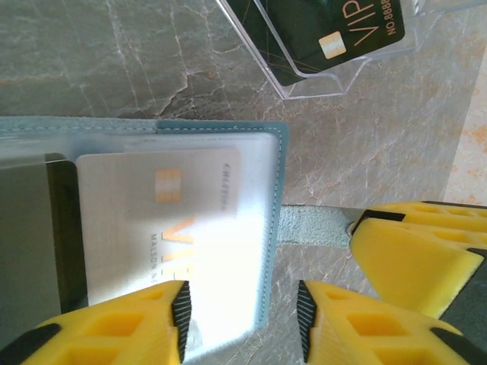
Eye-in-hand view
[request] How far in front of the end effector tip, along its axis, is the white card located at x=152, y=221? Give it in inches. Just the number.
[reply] 0.5
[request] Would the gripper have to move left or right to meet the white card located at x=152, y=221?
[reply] left
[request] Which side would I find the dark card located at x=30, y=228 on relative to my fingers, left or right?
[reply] left
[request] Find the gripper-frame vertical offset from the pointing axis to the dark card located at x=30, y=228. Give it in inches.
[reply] up 1.1
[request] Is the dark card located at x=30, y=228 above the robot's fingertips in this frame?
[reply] yes
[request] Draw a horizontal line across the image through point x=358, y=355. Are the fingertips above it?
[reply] yes
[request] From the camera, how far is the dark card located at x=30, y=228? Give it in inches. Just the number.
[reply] 3.0
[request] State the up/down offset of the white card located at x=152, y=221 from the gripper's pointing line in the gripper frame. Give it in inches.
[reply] up 0.7
